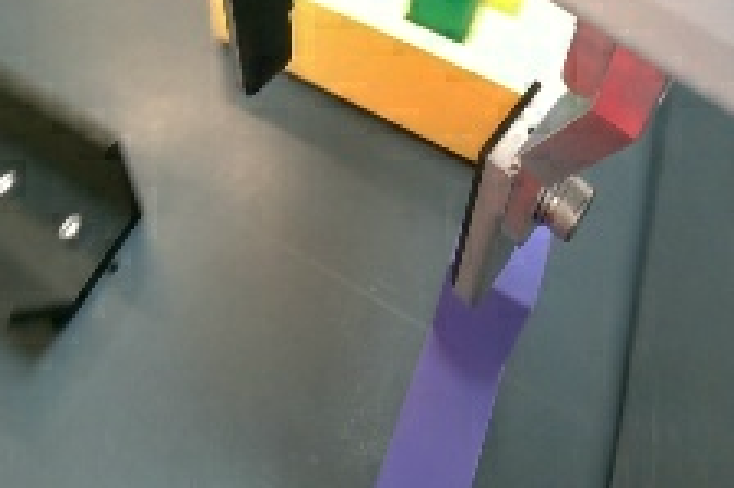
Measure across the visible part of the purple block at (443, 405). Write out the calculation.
True size ≈ 2.9 cm
Edge pixels: (407, 394), (485, 419)
Apparent size = √((485 − 407)² + (419 − 394)²) = 82 px
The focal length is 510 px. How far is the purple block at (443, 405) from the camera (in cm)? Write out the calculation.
Depth = focal length × true size ÷ apparent size = 510 × 2.9 ÷ 82 = 18.0 cm
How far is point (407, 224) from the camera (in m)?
0.309
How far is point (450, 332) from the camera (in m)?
0.199
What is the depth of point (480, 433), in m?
0.186
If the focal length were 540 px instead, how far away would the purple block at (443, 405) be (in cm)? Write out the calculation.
Depth = focal length × true size ÷ apparent size = 540 × 2.9 ÷ 82 = 19.1 cm
